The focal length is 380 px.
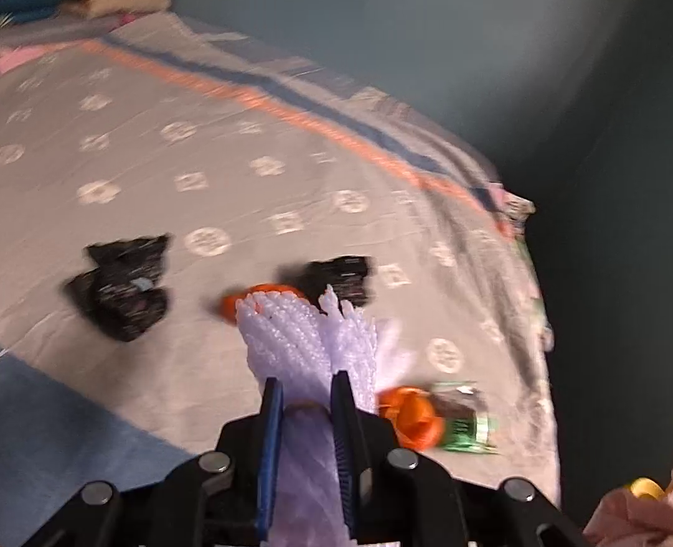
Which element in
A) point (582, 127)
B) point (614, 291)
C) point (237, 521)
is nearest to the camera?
point (237, 521)

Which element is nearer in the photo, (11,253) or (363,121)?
(11,253)

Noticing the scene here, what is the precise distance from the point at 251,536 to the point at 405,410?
0.891ft

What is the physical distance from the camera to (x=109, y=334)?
26.5 cm

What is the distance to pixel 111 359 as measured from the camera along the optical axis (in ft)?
0.82

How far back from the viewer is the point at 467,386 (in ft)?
1.31

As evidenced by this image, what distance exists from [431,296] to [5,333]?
1.550 ft

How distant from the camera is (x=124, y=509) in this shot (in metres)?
0.06

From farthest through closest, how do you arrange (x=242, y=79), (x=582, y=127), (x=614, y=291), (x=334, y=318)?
(x=582, y=127) → (x=614, y=291) → (x=242, y=79) → (x=334, y=318)

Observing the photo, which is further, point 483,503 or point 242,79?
point 242,79

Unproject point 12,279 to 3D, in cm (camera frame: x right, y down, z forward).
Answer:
(-28.2, 0.1, 24.7)

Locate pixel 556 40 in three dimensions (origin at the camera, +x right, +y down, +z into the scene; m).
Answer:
(0.928, -0.969, 1.177)

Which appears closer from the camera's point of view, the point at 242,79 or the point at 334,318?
the point at 334,318

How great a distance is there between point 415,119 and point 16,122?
129.8 cm

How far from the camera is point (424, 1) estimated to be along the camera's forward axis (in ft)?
4.17

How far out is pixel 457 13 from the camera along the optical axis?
49.57 inches

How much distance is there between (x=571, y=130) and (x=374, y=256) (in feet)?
4.70

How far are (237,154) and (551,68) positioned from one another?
1448 millimetres

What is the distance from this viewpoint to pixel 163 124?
1.687ft

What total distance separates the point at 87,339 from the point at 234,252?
188 millimetres

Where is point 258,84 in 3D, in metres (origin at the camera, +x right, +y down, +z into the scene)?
(-0.158, -0.407, 0.737)

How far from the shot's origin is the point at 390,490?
0.240ft

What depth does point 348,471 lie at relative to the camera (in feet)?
0.25
